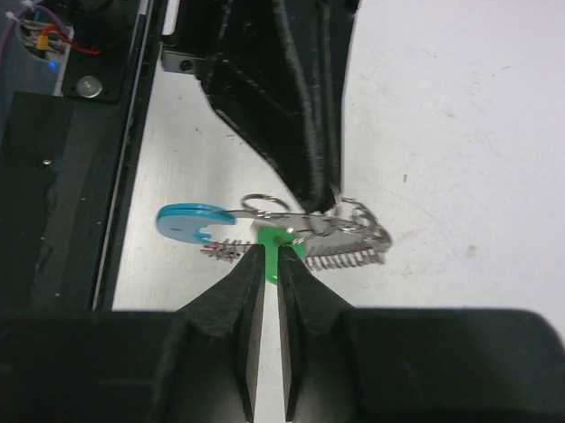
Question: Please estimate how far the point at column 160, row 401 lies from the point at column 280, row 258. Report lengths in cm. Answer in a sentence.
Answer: In the real scene, the point at column 160, row 401 and the point at column 280, row 258 are separated by 9.4 cm, point to point.

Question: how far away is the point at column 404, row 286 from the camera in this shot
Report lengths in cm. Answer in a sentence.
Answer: In this image, the depth of the point at column 404, row 286 is roughly 45.1 cm.

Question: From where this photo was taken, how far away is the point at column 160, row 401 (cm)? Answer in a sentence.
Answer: The z-distance from the camera to the point at column 160, row 401 is 3.8 cm.

